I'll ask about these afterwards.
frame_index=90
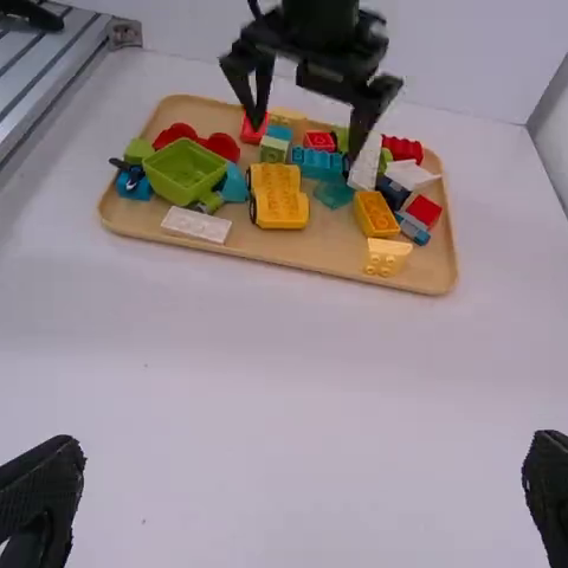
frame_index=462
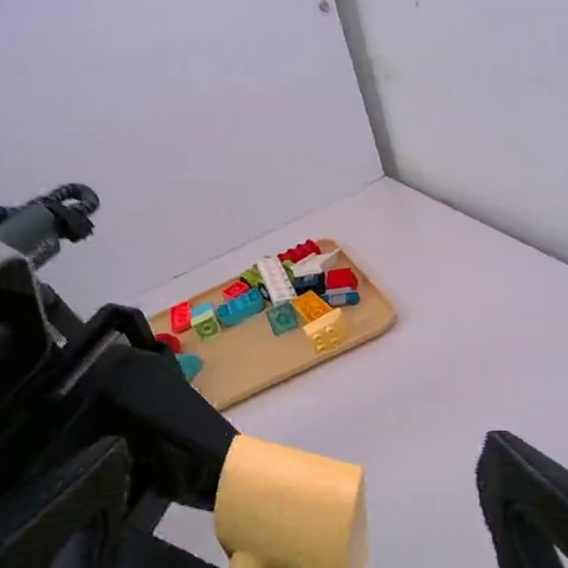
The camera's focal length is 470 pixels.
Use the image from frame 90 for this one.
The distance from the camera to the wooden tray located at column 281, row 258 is 0.46 m.
